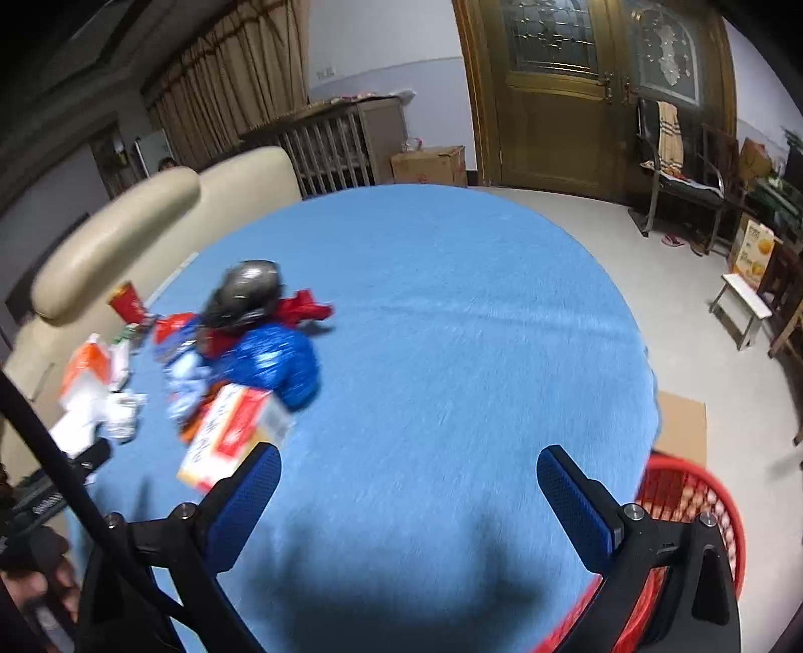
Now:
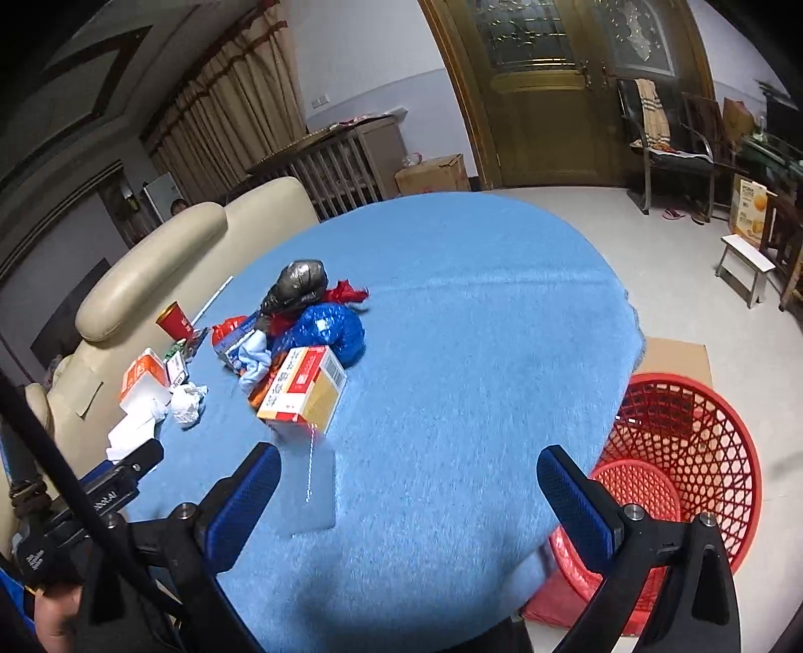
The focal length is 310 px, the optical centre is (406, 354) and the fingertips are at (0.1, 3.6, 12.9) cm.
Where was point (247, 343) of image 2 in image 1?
[176, 368]
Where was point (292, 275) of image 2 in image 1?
[238, 281]
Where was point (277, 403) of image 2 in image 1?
[201, 464]
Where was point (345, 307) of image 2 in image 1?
[299, 331]
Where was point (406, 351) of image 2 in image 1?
[373, 397]
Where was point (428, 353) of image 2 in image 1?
[399, 410]
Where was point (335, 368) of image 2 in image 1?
[277, 419]
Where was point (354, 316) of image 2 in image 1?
[308, 346]
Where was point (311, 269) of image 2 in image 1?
[262, 275]
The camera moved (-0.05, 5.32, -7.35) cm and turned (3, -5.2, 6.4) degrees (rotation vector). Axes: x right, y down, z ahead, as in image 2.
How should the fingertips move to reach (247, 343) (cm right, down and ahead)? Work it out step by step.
Same point in image 1: (176, 368)
Lens distortion: too large to triangulate
Estimated depth ≈ 29.9 cm
Right of the camera ≈ -16.9 cm
Down from the camera ≈ -1.2 cm
From the fingertips = (right, down, depth) - fingertips = (-16.9, -1.2, 29.9) - (0.1, 3.6, 12.9) = (-17.0, -4.8, 17.0) cm
Between the fingers? no
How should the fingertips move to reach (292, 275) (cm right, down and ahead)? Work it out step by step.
Same point in image 1: (238, 281)
Lens distortion: large, but it mostly cancels out here
Corrected for the turn = (238, 281) rotated by (-3, 5.2, -6.4) degrees = (268, 317)
Shift in y = 317 - 275 = 42 px
Pixels from centre = 317 - 354 = -37 px
Depth = (focal length · move down - pixels from centre · move ahead) / shift = (310 · 5.32 - (-37) · (-7.35)) / 42 = (1649.2 - 271.95) / 42 = 1377.25 / 42 = 32.8 cm
Right of the camera ≈ -12.9 cm
Down from the camera ≈ -9.1 cm
From the fingertips = (right, down, depth) - fingertips = (-12.9, -9.1, 32.8) - (0.1, 3.6, 12.9) = (-13.0, -12.7, 19.9) cm
Between the fingers? no
